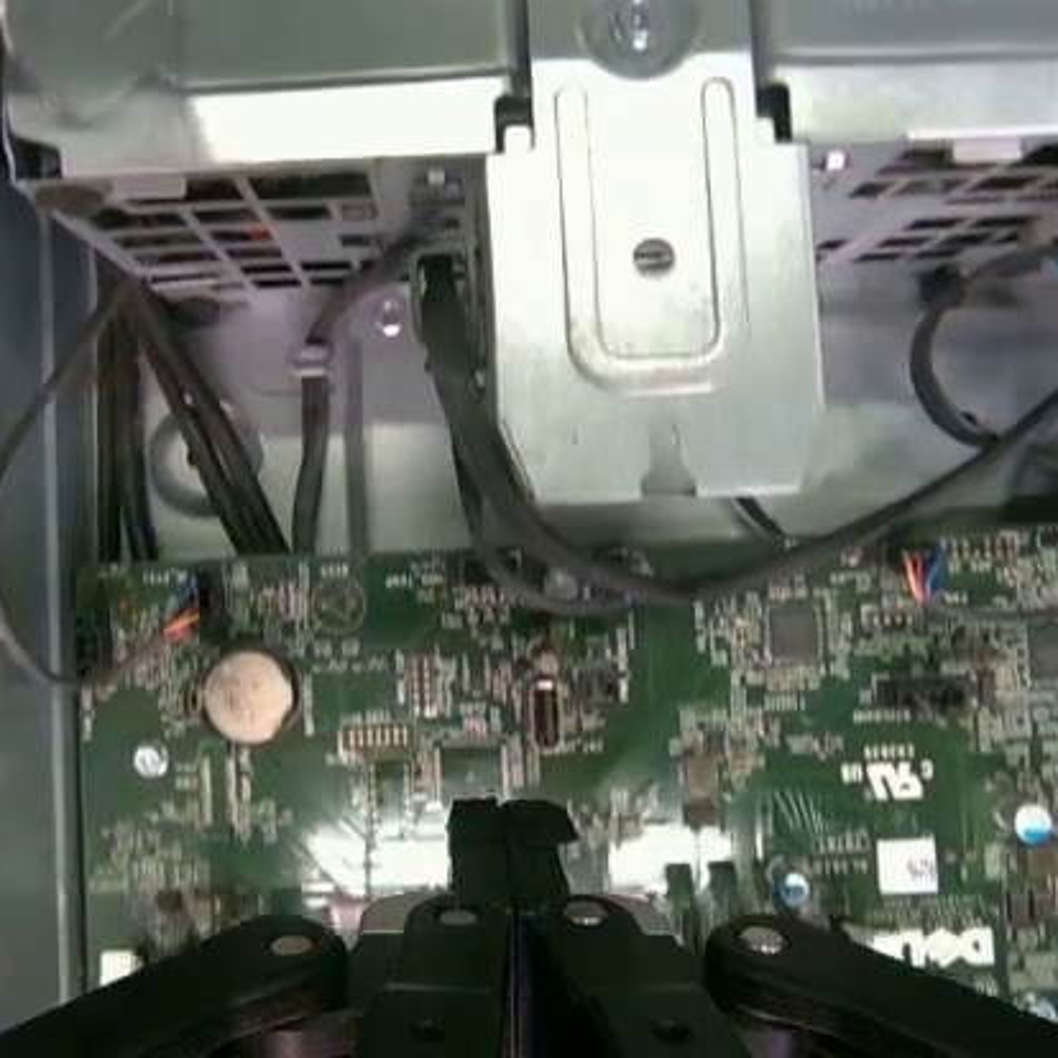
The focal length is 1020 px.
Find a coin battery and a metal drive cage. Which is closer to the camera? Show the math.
Coin battery: at (251, 693), depth ≈ 22.3 cm
Metal drive cage: at (650, 218), depth ≈ 15.1 cm
Comparison: 15.1 < 22.3
Answer: metal drive cage
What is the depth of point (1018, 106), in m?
0.154
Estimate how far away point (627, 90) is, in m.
0.152
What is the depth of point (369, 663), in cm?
22.9
